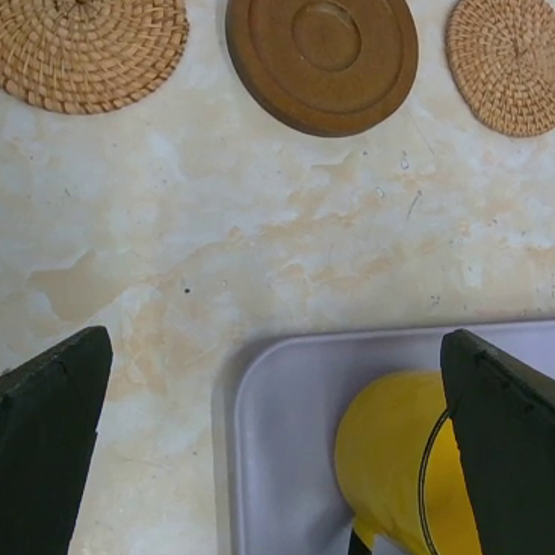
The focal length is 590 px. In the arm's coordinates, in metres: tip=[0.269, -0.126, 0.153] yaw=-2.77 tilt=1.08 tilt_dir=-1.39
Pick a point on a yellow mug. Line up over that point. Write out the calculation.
Yellow mug: at (396, 452)
Spot straight below the gripper: (183, 358)
Gap right in the picture ≈ 0.078 m
Gap up in the picture ≈ -0.039 m
Picture right, in the arm's axes = (cos(yaw), sin(yaw)) = (cos(-2.77), sin(-2.77)) = (-0.932, -0.363)
Picture up, in the arm's axes = (-sin(yaw), cos(yaw)) = (0.363, -0.932)
Move = gap right × picture right + gap up × picture up = 0.078 × (-0.932, -0.363) + (-0.039) × (0.363, -0.932) = (-0.087, 0.008) m
Target = tip + move = (0.269, -0.126) + (-0.087, 0.008) = (0.182, -0.118) m
Length of the move = √((-0.087)² + 0.008²) = 0.087 m
Lined up already (within 0.02 m)? 0.087 ≥ 0.02, so no
